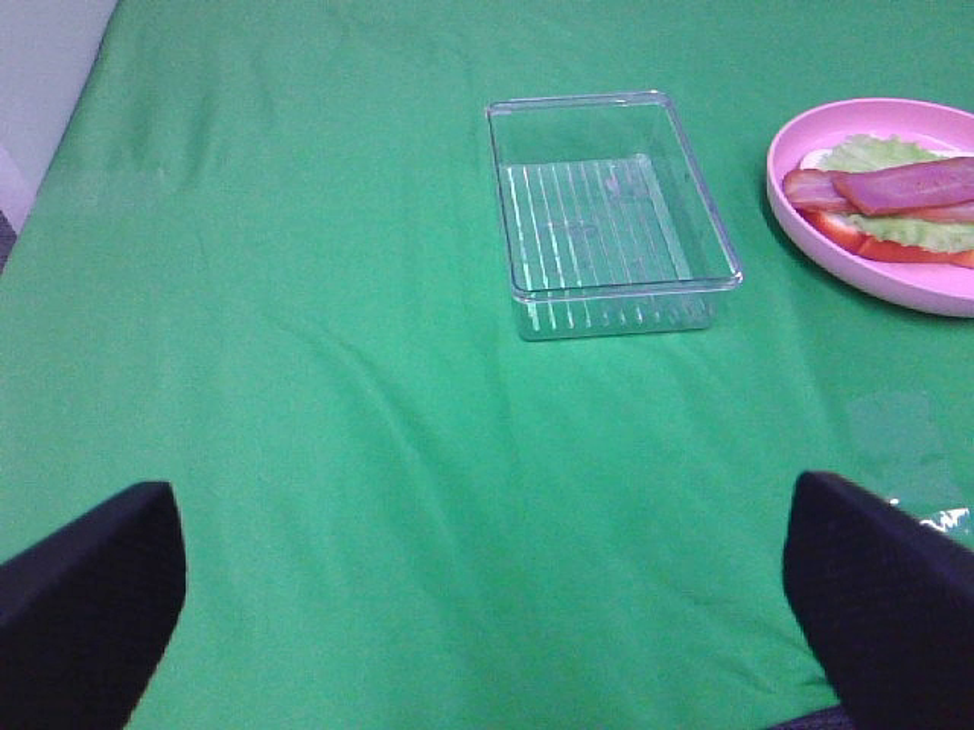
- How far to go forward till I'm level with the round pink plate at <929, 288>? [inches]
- Looks like 12.7 in.
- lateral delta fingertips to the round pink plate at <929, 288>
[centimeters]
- Around 26.7 cm to the right.
